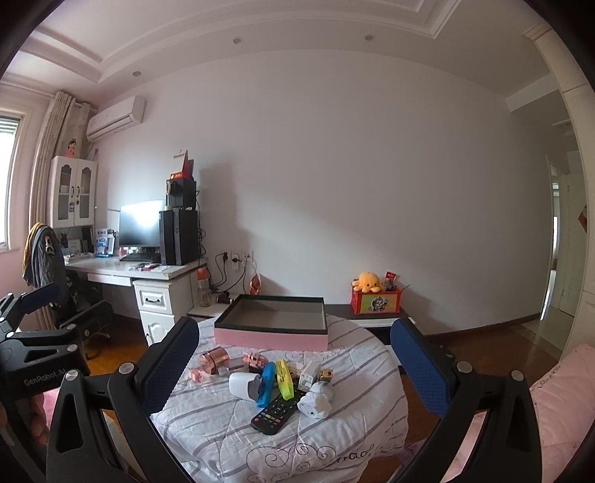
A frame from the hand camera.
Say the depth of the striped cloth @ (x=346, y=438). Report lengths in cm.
It's 24.7 cm away.

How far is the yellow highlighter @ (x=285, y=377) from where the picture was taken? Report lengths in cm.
The depth is 36.7 cm.

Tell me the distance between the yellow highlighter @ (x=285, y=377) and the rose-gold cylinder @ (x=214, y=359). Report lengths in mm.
About 152 mm apart.

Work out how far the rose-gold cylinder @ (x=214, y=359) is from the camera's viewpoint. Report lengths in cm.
I'd estimate 41.1 cm.

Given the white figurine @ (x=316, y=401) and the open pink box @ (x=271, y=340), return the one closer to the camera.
The nearer one is the white figurine.

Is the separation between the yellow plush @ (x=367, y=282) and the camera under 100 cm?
no

